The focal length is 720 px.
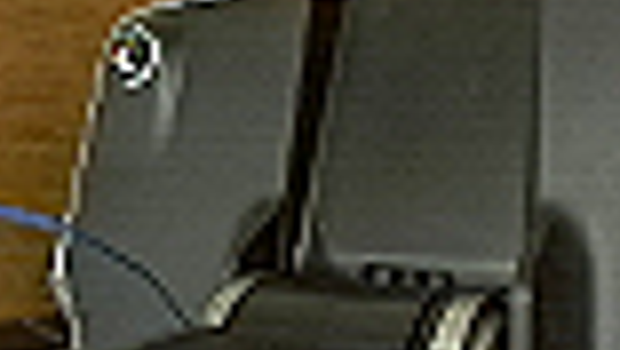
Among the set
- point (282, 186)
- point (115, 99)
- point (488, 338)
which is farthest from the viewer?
point (115, 99)

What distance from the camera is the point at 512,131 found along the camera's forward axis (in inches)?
19.31

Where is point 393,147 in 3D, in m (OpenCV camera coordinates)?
(0.064, -0.021, 0.542)

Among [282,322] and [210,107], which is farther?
[210,107]

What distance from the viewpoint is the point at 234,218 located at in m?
0.57

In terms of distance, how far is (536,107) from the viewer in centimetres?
45.2

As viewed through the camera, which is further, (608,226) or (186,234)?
(186,234)

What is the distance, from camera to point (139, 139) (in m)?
0.65

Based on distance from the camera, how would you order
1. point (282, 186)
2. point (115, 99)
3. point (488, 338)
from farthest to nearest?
point (115, 99) → point (282, 186) → point (488, 338)

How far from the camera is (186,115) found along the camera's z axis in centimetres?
62.0

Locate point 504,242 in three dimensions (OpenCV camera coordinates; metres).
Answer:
(0.129, 0.045, 0.470)

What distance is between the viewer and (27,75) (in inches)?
42.75

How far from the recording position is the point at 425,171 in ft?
1.71

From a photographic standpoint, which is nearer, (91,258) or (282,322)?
(282,322)

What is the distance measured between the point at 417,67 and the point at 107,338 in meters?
0.33

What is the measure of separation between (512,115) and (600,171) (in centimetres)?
9.0

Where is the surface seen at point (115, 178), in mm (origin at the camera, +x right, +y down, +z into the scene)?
(-167, 2, 653)

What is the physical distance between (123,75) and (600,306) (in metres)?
0.45

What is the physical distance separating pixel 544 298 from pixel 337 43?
276 millimetres

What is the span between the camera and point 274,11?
0.59m

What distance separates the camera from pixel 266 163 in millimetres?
562

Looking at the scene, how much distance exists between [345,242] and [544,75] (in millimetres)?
192

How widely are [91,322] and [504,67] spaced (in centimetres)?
39.8
